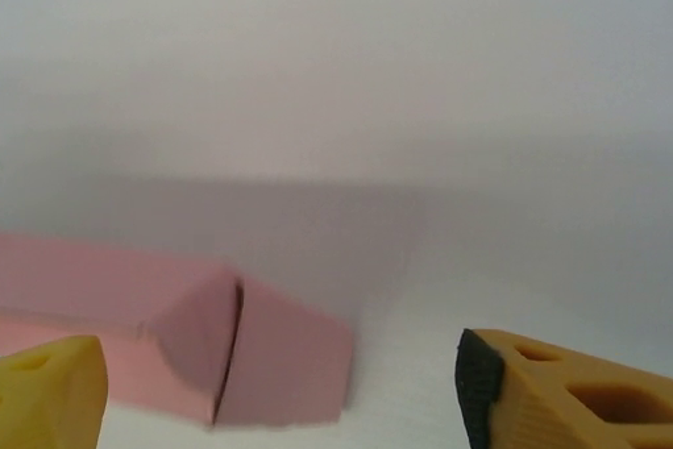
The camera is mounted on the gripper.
Give a pixel on the box, and its distance along the optical axis in inches.
Answer:
(120, 304), 6 in
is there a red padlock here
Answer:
no
